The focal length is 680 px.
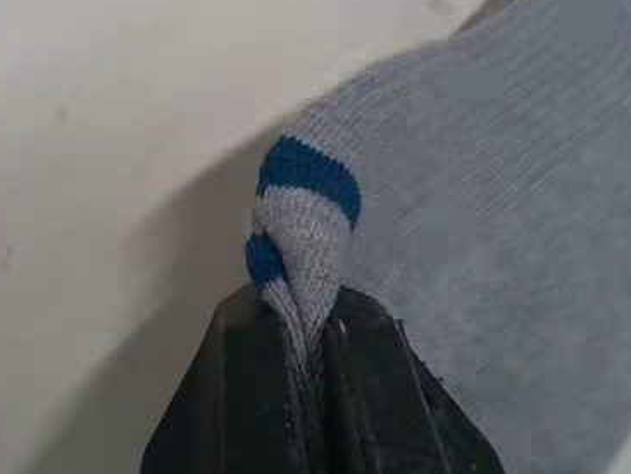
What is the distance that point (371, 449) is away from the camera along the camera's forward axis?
62 millimetres

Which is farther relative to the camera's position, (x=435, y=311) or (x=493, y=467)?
(x=435, y=311)

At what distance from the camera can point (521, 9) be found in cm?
16.9

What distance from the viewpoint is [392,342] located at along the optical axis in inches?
2.98

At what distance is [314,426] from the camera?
0.07 m

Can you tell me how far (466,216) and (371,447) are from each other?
0.236 feet

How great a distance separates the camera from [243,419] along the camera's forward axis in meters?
0.06

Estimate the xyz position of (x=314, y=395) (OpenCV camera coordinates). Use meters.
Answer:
(0.000, 0.017, 0.072)

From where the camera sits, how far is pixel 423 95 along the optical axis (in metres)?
0.13

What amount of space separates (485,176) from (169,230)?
0.200 ft

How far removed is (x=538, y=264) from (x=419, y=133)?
0.112ft

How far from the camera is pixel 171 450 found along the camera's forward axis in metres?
0.06

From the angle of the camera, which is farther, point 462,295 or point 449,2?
point 449,2

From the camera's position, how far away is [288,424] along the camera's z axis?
0.06 metres

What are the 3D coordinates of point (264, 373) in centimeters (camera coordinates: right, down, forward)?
(-0.5, 1.4, 6.9)

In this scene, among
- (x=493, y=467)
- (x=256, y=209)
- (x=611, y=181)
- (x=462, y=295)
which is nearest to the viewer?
(x=493, y=467)

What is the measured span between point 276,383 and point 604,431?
0.300 ft

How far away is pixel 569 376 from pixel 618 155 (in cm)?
6.2

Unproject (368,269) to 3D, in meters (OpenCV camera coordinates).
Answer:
(0.008, 0.005, 0.110)

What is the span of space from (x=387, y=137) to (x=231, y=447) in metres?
0.07

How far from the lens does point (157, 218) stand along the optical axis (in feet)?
0.38

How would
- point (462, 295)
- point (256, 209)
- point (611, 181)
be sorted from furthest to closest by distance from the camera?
point (611, 181) → point (462, 295) → point (256, 209)

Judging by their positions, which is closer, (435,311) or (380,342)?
(380,342)
